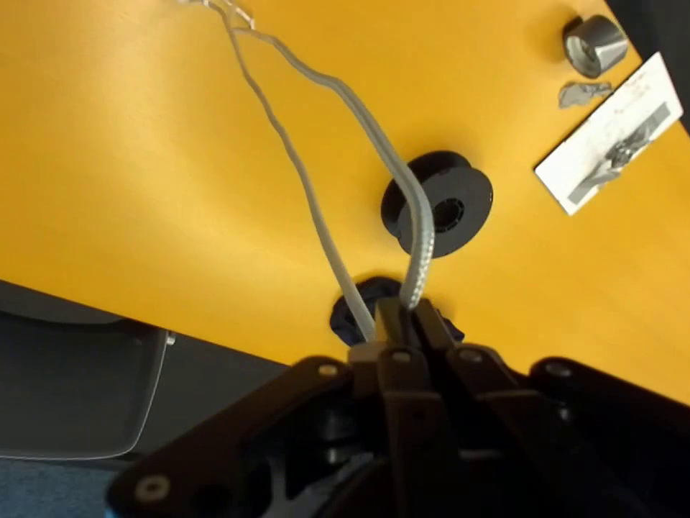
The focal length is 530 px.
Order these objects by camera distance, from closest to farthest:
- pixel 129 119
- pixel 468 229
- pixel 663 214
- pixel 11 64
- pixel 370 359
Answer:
pixel 370 359 → pixel 11 64 → pixel 129 119 → pixel 468 229 → pixel 663 214

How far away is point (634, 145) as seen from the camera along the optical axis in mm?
1108

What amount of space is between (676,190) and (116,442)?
1.340 m

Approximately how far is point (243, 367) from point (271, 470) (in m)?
1.181

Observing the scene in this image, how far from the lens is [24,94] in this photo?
65.5cm

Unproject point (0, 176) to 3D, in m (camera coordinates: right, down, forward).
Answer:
(-0.479, -0.115, 0.704)

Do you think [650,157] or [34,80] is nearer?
[34,80]

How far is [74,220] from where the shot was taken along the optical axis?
2.581 ft

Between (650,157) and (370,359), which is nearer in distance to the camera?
(370,359)

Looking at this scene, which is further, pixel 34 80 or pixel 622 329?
pixel 622 329

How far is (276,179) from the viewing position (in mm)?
889

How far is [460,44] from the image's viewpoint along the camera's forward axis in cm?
85.1

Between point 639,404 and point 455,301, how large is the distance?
1.161 metres

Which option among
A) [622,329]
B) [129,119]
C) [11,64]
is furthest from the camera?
[622,329]

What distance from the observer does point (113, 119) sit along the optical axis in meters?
0.719

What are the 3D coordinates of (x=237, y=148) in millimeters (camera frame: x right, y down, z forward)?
(-170, -174, 823)

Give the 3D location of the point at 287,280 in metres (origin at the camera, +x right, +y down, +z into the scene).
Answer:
(-0.116, 0.042, 1.047)

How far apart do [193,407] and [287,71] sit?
847mm

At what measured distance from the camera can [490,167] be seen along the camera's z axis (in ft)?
3.386

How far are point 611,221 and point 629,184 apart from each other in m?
0.102

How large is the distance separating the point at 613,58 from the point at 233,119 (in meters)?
0.614

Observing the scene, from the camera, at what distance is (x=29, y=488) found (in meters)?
2.135

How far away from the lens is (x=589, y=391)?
116 mm
